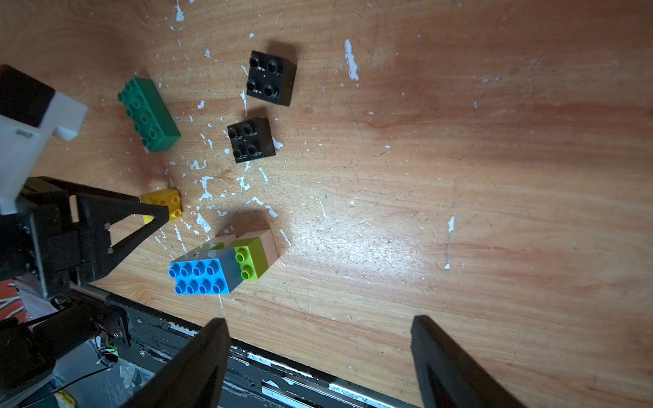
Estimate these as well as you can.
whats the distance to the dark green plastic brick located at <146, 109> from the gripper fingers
roughly 265 millimetres
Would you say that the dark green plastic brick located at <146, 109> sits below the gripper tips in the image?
no
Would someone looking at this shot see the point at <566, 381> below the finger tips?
yes
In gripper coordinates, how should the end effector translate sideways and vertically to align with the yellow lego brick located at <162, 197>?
180 millimetres to the left / 26 millimetres down
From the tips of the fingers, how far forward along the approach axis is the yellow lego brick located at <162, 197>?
roughly 167 millimetres
